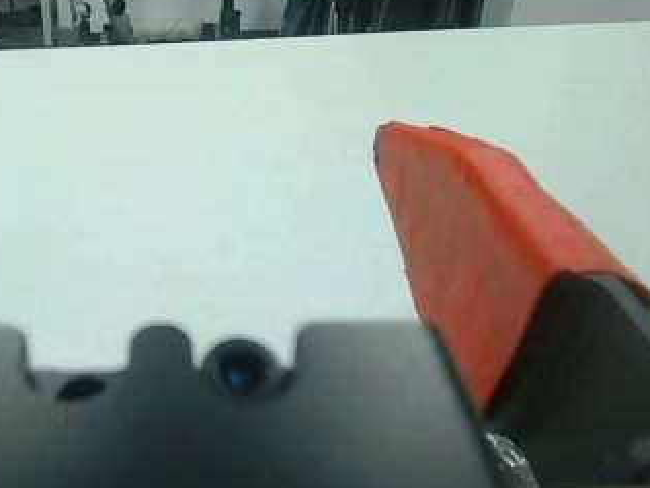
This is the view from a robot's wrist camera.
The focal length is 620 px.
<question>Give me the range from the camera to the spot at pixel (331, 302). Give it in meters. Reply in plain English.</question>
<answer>The spot at pixel (331, 302) has a depth from the camera of 0.267 m.</answer>
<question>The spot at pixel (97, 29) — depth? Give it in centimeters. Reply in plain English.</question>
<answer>The depth of the spot at pixel (97, 29) is 241.9 cm.</answer>
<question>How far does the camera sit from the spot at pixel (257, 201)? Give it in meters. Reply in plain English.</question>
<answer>From where the picture was taken, the spot at pixel (257, 201) is about 0.341 m away.</answer>
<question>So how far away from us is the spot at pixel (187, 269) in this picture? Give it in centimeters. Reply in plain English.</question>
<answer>The camera sees the spot at pixel (187, 269) at a depth of 27.3 cm.</answer>
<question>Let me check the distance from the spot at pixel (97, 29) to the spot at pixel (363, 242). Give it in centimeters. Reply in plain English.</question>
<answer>The distance separating the spot at pixel (97, 29) and the spot at pixel (363, 242) is roughly 248.1 cm.</answer>
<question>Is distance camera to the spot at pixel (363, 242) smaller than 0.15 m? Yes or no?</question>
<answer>No</answer>
